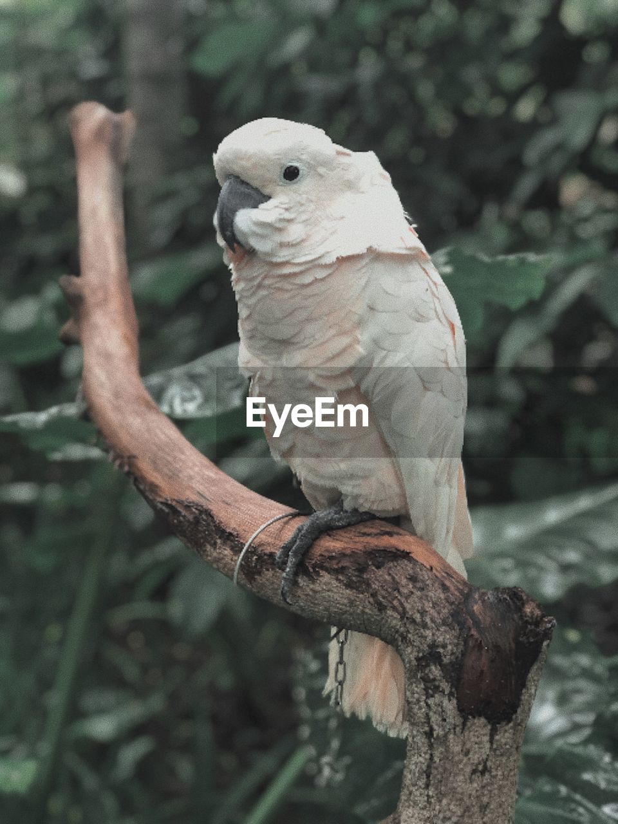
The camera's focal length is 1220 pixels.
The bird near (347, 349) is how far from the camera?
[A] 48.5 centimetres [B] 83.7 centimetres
B
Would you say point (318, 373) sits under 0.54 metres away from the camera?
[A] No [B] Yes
A
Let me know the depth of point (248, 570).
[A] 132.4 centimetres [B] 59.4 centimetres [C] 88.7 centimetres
C
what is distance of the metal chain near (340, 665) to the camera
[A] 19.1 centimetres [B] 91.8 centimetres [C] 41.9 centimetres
B
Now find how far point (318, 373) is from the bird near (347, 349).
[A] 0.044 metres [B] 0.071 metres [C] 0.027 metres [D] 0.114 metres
C
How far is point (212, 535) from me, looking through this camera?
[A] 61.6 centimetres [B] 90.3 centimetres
B
